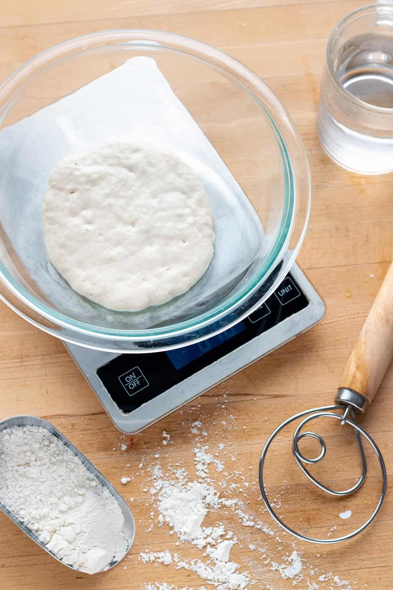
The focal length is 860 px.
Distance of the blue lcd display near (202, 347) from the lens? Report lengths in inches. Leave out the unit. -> 22.6
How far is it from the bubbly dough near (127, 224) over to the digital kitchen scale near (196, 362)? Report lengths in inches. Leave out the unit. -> 4.0
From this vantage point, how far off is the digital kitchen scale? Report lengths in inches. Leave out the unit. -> 22.5
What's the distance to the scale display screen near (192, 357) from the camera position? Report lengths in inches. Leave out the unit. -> 22.5
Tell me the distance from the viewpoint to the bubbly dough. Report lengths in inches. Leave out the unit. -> 22.7
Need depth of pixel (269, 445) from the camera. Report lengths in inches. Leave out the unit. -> 22.2
